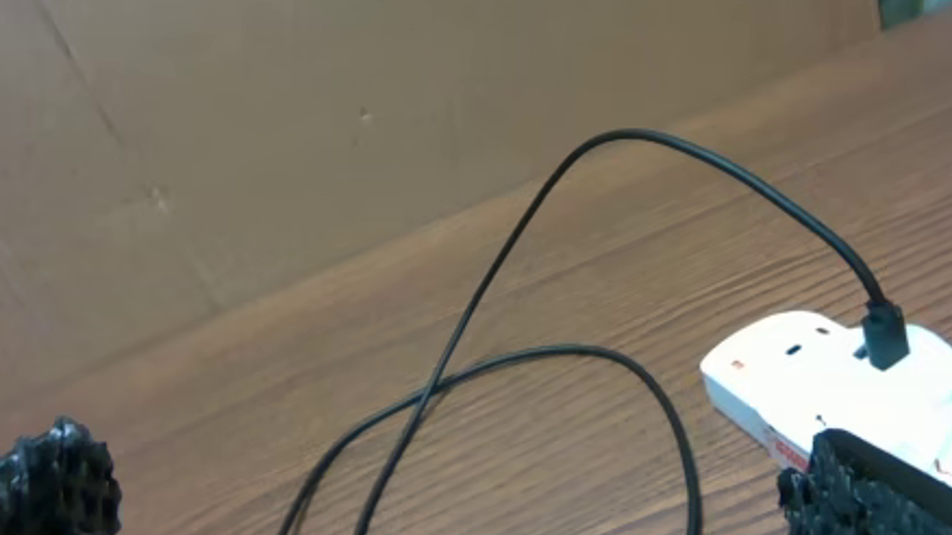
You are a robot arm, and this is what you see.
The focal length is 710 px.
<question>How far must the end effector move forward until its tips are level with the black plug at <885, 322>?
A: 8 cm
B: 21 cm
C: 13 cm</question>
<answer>C: 13 cm</answer>
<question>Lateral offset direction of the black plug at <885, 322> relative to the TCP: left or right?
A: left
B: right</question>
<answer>B: right</answer>
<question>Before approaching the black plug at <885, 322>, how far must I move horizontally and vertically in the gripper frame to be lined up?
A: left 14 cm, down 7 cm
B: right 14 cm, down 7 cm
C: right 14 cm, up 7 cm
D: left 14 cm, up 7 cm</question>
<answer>B: right 14 cm, down 7 cm</answer>
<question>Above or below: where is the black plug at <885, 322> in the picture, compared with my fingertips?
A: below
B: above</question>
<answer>B: above</answer>
